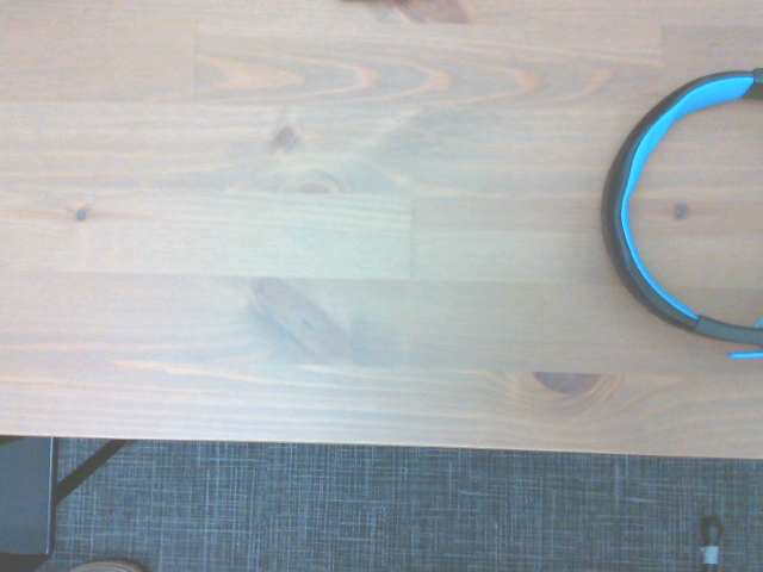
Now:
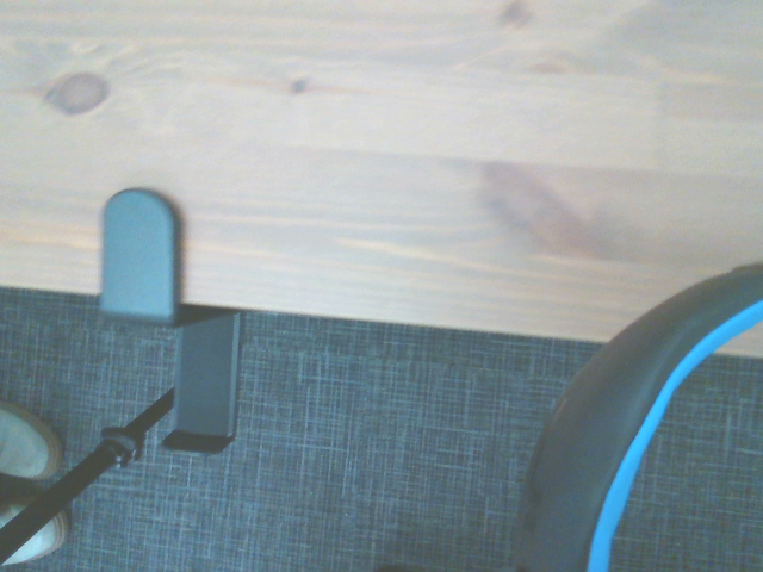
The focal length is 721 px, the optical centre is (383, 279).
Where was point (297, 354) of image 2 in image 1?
hidden
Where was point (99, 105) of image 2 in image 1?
out of view
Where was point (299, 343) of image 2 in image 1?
hidden
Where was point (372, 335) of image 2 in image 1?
hidden
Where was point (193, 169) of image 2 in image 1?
out of view
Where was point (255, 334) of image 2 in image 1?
hidden
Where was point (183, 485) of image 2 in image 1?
out of view
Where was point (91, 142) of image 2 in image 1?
out of view
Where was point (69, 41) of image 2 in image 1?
out of view
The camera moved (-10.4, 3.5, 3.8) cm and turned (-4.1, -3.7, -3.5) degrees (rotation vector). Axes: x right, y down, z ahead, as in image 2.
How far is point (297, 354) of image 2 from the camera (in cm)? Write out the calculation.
Match in image 1: hidden, so can't triangulate
Depth ≈ 119.4 cm
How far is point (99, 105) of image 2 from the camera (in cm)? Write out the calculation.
Match in image 1: out of view, so can't triangulate
Depth ≈ 38.3 cm
